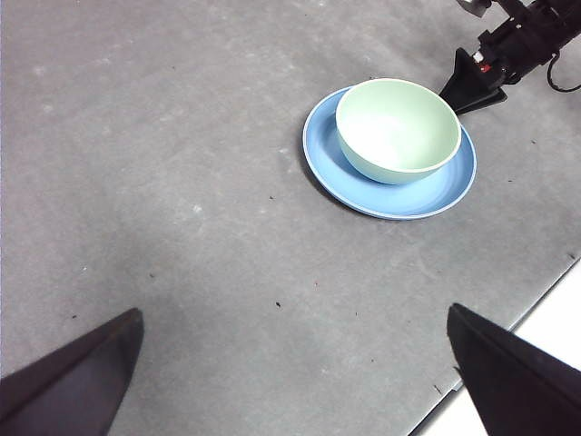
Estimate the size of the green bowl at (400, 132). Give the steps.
Physical size ≈ 13.3 cm
Opposite edges: (339, 141), (457, 117)
Apparent size = sqrt((457 - 339)^2 + (141 - 117)^2) = 120 px
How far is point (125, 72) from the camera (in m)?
0.535
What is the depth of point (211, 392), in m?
0.347
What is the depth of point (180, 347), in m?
0.364
